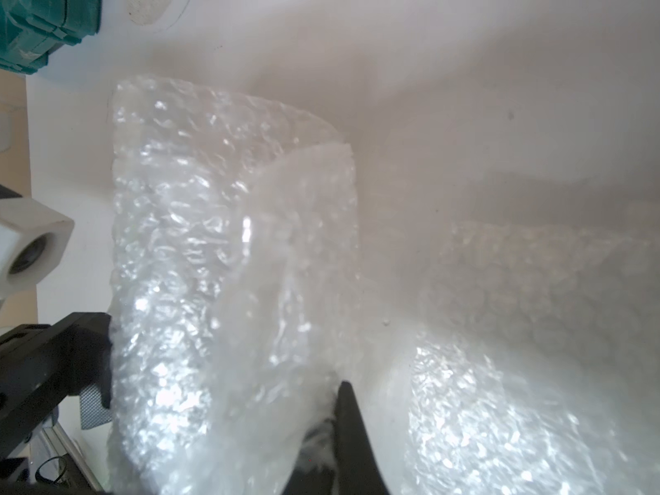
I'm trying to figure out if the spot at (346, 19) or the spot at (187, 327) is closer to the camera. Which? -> spot at (187, 327)
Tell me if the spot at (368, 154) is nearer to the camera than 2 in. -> no
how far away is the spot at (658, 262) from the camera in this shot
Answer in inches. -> 3.4
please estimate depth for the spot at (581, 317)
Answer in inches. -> 3.8
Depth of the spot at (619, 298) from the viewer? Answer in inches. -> 3.6
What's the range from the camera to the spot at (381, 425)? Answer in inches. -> 5.4
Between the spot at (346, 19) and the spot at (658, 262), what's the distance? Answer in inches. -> 5.9
